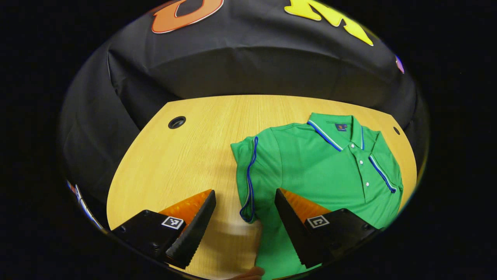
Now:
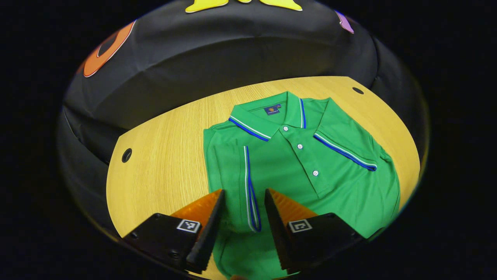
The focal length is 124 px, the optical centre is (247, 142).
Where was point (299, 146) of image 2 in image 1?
[361, 162]
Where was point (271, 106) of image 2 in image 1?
[340, 124]
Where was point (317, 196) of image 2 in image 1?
[364, 201]
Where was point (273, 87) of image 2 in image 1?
[338, 107]
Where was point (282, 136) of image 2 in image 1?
[350, 151]
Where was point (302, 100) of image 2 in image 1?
[362, 127]
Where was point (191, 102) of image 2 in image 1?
[264, 95]
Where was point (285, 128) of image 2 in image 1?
[352, 145]
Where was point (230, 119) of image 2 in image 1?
[309, 123]
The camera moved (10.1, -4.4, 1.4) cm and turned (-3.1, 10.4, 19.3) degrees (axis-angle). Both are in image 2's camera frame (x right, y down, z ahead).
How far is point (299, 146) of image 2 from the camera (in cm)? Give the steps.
Match in image 1: (361, 162)
Lens distortion: too large to triangulate
Estimated depth ≈ 18.4 cm
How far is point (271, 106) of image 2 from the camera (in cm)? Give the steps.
Match in image 1: (340, 124)
Lens distortion: too large to triangulate
Estimated depth ≈ 26.1 cm
